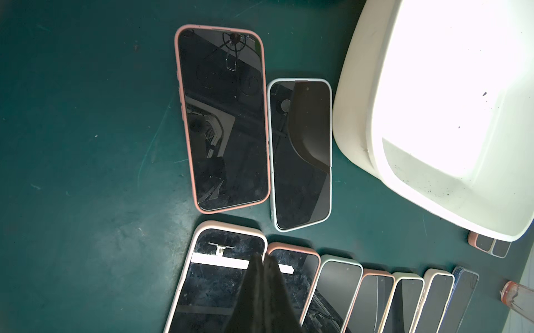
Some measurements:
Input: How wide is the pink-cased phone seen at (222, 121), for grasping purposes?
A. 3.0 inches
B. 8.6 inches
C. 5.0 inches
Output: A.
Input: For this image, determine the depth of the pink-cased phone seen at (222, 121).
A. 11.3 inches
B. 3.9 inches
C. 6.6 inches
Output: C.
